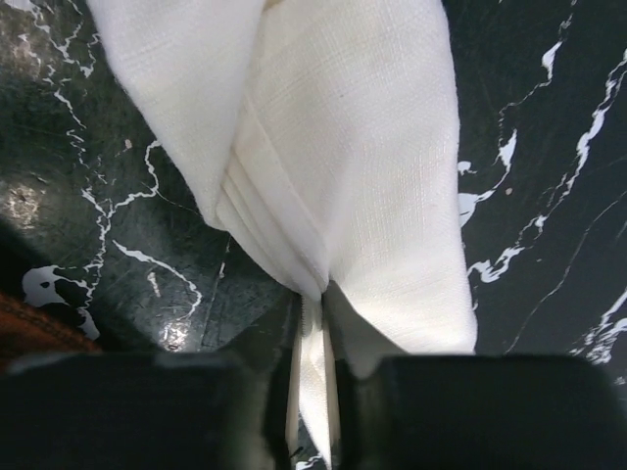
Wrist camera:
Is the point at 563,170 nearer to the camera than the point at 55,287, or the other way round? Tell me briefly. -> The point at 55,287, by the look of it.
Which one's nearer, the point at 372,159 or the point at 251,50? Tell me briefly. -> The point at 251,50, by the look of it.
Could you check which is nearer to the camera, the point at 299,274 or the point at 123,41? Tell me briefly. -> The point at 123,41, by the look of it.
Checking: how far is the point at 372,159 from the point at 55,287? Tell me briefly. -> 11.8 centimeters or so.
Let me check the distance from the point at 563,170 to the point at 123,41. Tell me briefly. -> Around 17.1 centimeters, point to point.
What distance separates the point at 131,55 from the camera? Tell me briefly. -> Somewhere near 9.9 centimeters.
